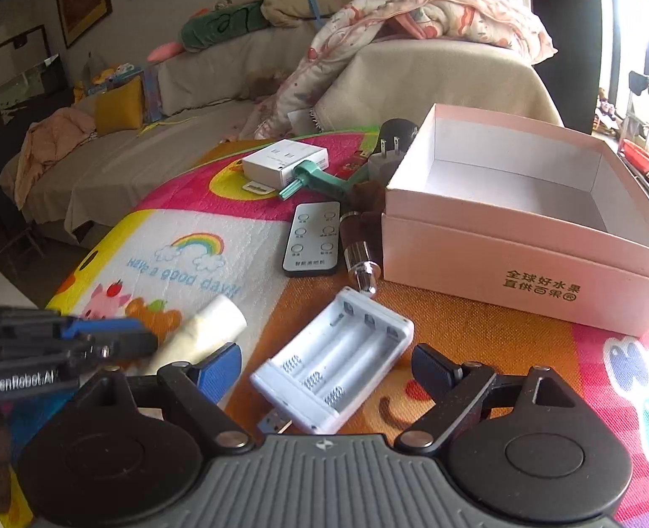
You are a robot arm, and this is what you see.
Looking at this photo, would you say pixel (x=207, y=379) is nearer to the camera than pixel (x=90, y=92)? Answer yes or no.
Yes
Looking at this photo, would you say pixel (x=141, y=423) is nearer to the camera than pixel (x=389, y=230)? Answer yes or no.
Yes
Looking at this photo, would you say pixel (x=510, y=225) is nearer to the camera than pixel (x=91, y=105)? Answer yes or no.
Yes
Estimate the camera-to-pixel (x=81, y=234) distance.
About 37.3 inches.
